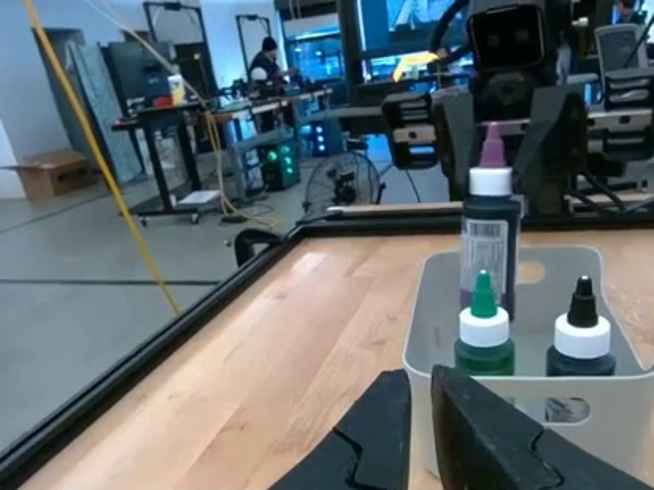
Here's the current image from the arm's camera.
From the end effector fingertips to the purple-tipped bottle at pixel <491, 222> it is 20.6 cm.
